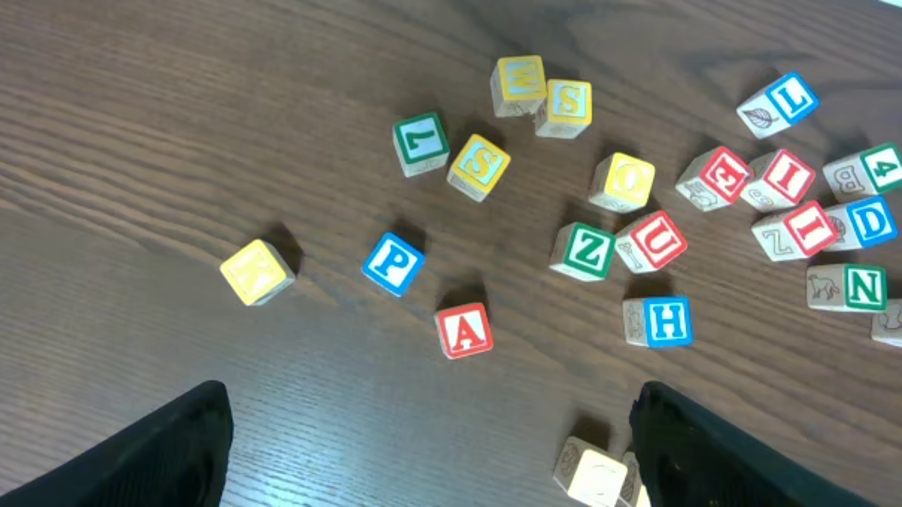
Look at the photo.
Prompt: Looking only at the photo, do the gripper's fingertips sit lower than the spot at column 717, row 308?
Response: yep

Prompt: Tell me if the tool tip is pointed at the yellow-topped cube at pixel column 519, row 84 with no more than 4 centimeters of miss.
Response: nope

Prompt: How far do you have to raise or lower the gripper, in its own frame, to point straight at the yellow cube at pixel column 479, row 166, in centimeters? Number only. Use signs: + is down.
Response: 2.4

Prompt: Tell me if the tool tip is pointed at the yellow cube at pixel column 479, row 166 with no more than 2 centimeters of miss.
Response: nope

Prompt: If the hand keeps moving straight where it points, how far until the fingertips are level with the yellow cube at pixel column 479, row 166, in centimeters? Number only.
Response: 23.3

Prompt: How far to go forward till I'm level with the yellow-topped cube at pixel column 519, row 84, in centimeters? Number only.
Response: 26.6

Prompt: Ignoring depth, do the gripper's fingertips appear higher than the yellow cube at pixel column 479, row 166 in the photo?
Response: nope

